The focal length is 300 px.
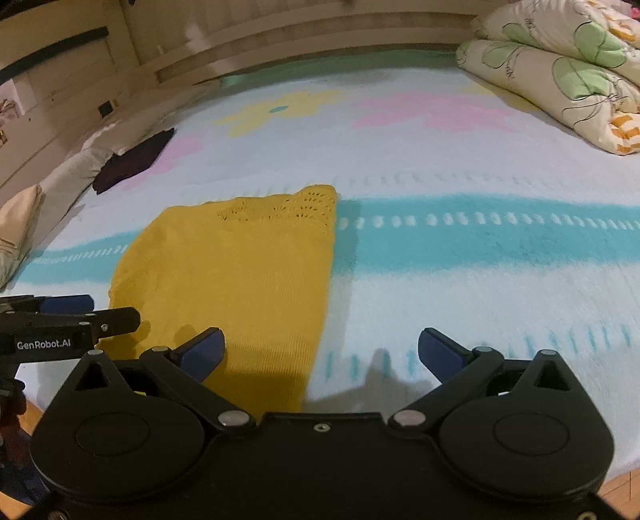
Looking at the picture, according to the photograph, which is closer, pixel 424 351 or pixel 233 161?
pixel 424 351

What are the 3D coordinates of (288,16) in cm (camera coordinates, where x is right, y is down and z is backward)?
(-15.2, -99.7, -87.4)

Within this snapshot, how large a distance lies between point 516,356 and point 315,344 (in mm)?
135

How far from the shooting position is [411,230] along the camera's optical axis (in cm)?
25.8

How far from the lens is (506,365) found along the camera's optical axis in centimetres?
7.8

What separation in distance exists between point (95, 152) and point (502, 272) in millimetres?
1010

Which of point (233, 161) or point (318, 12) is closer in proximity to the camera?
point (233, 161)

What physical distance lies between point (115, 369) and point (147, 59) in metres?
1.59

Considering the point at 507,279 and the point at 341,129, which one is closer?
the point at 507,279

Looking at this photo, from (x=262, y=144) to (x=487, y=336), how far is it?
0.47 meters

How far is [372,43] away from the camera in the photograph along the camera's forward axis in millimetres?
942

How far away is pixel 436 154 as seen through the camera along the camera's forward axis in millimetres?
350

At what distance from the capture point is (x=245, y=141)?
1.723 feet

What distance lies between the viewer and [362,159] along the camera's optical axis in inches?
14.47

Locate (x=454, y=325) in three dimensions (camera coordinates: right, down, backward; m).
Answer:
(0.087, 0.040, -0.187)

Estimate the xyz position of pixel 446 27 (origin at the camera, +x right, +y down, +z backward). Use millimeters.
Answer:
(474, -948, -827)

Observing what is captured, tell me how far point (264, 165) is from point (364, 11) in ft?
3.21

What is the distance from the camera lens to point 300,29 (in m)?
0.93

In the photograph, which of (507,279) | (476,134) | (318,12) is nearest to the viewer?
(507,279)

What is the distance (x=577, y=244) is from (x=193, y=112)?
106.2 centimetres

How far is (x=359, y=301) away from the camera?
217 mm

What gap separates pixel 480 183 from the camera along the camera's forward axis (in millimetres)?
292

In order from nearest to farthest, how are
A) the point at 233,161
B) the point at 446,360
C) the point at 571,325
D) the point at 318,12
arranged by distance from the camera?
the point at 446,360 → the point at 571,325 → the point at 233,161 → the point at 318,12
